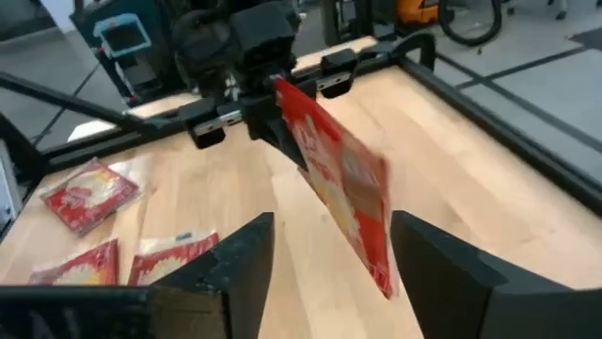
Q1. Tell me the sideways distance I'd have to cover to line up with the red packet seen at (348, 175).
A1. right: 1.5 cm

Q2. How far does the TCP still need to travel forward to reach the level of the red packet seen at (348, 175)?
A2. 6.5 cm

